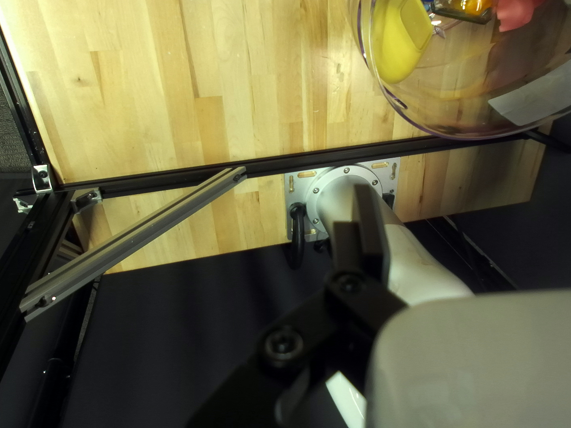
1. hey which is further back, point (193,379) or point (261,70)
point (193,379)
2. Hey, which is nearer the camera, point (490,101) or point (71,218)?
point (490,101)
3. Of point (566,264) and point (73,85), which is a longer way from the camera?
point (566,264)
